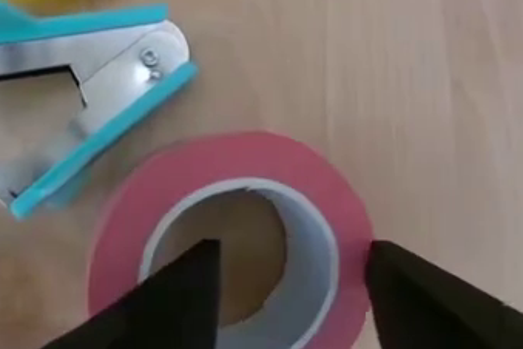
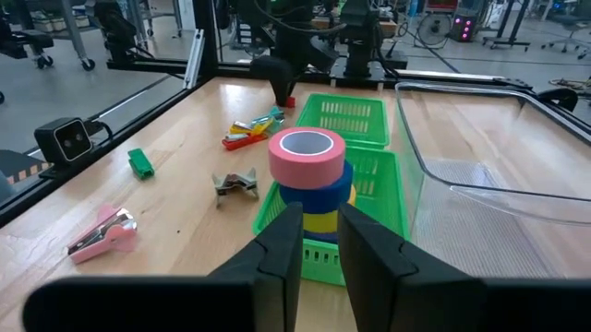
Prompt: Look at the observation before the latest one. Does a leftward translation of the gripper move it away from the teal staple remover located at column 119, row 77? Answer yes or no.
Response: No.

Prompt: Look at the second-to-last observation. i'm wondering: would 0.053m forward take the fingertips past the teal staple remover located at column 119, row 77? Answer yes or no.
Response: Yes.

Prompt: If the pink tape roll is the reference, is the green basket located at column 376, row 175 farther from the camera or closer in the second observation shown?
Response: Farther.

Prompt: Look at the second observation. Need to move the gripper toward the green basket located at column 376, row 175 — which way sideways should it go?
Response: Right.

